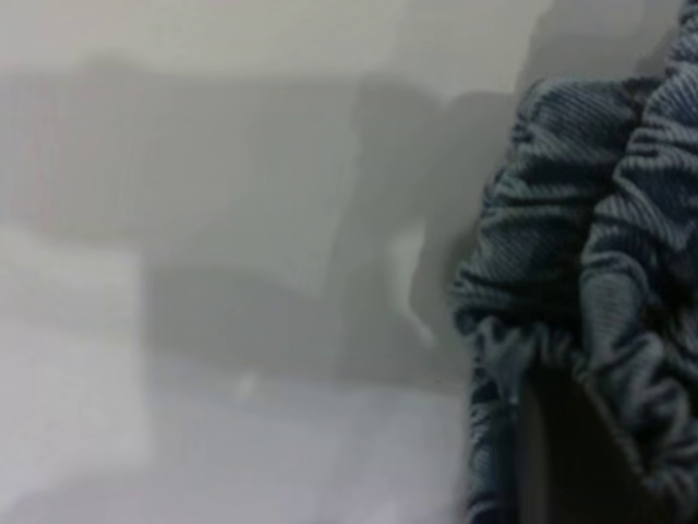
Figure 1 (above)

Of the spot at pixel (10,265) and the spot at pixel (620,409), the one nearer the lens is the spot at pixel (620,409).
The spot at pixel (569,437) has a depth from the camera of 101 millimetres.
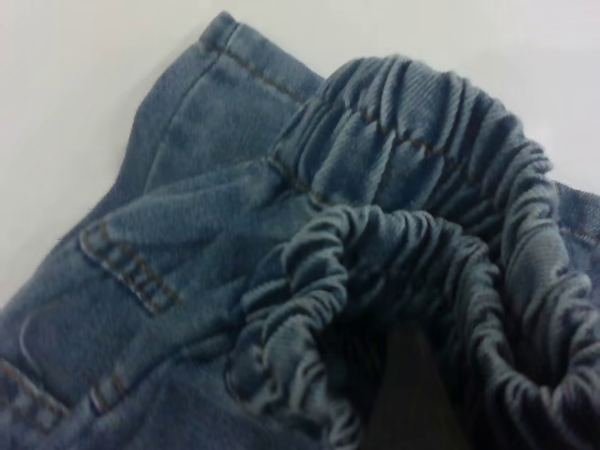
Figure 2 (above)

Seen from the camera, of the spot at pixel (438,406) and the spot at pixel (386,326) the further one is the spot at pixel (386,326).
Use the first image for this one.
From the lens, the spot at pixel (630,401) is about 116 millimetres away.
